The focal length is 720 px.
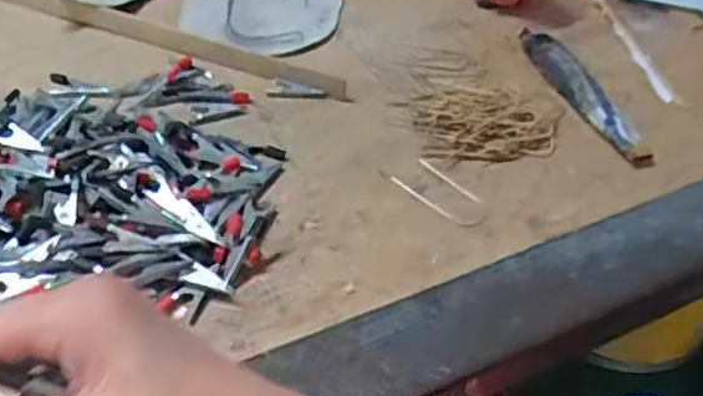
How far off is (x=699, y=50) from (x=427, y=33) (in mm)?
237

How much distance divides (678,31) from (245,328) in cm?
48.5

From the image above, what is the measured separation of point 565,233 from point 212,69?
0.280 metres

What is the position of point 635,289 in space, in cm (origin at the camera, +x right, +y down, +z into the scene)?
(16.5, 5.3, 42.6)

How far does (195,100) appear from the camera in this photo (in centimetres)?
50.7

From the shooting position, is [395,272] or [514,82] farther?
[514,82]

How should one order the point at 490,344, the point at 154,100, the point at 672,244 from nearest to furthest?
the point at 490,344, the point at 672,244, the point at 154,100

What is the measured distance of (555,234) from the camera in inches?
17.83

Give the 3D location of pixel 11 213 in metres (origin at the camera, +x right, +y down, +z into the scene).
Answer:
(-0.198, 0.009, 0.409)

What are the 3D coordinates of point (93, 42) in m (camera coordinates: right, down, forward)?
(-0.205, -0.124, 0.561)

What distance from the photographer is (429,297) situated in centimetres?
40.5

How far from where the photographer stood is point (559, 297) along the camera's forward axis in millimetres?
419

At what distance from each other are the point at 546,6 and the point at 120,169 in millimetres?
437

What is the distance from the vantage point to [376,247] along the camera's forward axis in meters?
0.430

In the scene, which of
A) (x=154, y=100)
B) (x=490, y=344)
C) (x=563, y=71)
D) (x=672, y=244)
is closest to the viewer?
(x=490, y=344)

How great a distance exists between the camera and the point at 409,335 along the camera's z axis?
0.388 meters

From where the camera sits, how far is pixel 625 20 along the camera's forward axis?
25.22 inches

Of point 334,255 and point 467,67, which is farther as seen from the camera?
point 467,67

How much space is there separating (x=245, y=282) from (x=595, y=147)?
27.3 centimetres

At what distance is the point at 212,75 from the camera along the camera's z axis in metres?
0.530

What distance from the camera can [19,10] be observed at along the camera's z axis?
57.1 centimetres

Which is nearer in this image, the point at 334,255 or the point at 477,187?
the point at 334,255

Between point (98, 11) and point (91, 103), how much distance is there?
0.095 m
